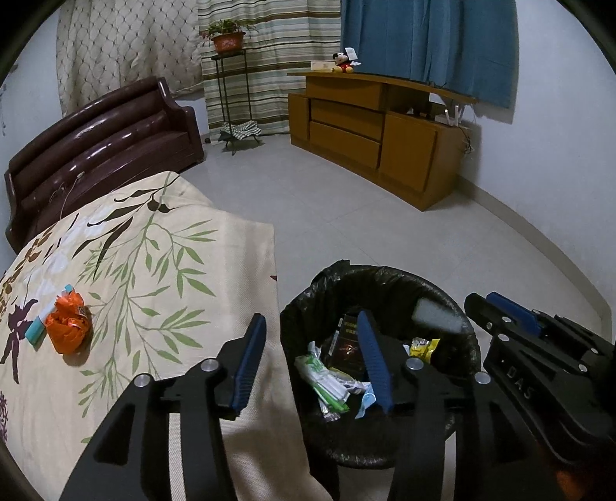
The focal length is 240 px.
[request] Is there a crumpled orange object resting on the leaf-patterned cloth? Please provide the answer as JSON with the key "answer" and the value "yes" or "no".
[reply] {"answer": "yes"}
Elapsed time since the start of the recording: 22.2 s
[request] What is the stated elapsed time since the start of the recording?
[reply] 22.2 s
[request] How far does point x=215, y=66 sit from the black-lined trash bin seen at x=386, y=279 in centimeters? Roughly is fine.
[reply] 247 cm.
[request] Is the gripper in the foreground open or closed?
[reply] The gripper is open.
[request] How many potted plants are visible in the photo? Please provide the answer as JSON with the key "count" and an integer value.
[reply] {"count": 1}
